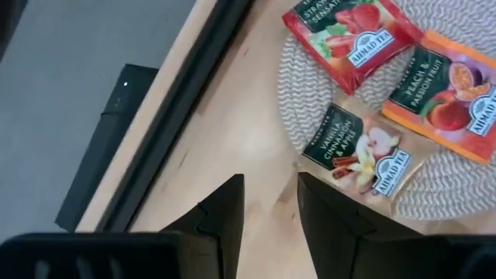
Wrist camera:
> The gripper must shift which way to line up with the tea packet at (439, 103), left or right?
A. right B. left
A
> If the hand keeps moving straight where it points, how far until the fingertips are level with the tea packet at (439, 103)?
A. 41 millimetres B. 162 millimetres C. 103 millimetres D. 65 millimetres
D
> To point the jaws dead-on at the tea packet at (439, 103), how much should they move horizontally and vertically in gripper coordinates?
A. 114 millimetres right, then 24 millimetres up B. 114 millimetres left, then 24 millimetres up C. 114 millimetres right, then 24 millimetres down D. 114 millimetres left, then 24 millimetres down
A
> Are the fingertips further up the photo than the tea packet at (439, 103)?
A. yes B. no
B
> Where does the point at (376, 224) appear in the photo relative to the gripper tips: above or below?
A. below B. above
A
